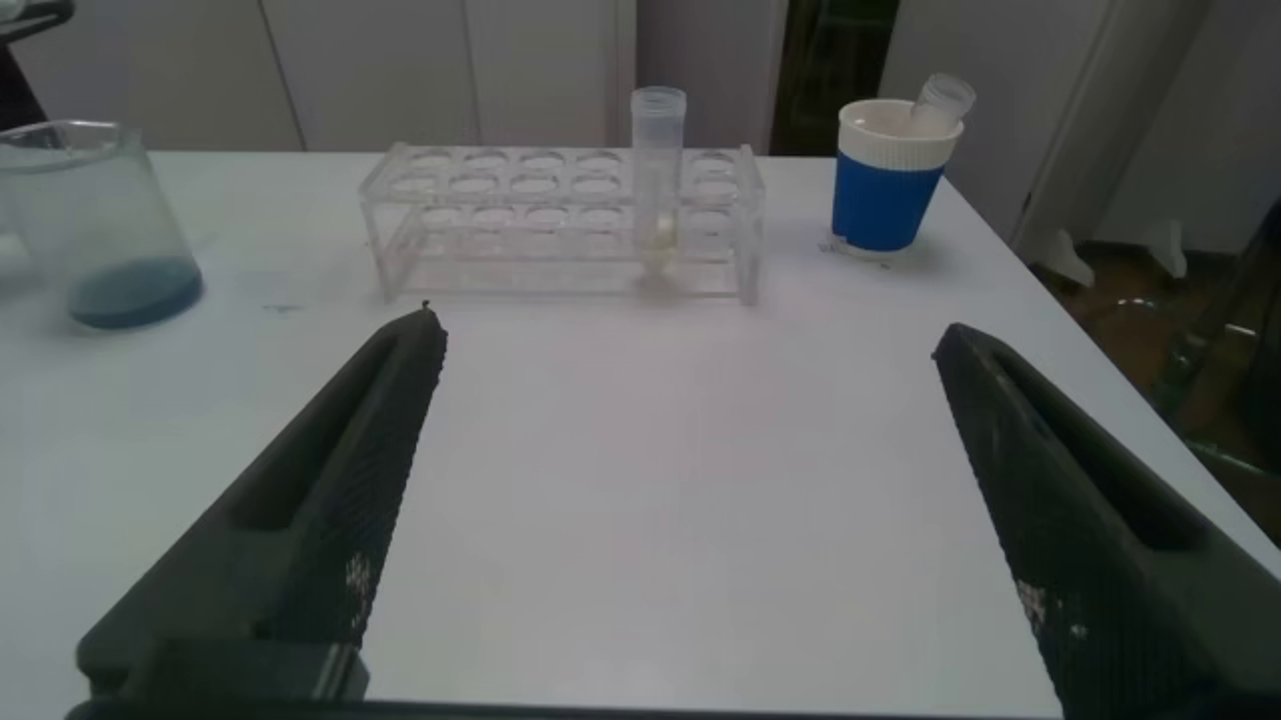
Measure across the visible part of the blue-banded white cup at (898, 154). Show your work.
True size ~ 10.4 cm
Endpoints: (892, 254), (902, 100)
Size in pixels = sqrt((902 - 892)**2 + (254 - 100)**2) = 154 px
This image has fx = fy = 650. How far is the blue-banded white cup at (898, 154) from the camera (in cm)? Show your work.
Distance = focal length * true size / size in pixels = 650 * 10.4 / 154 = 43.9 cm
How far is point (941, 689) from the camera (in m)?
0.228
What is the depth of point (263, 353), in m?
0.372
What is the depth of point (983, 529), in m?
0.280
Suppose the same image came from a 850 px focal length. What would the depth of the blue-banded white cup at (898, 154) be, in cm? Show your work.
Distance = focal length * true size / size in pixels = 850 * 10.4 / 154 = 57.4 cm
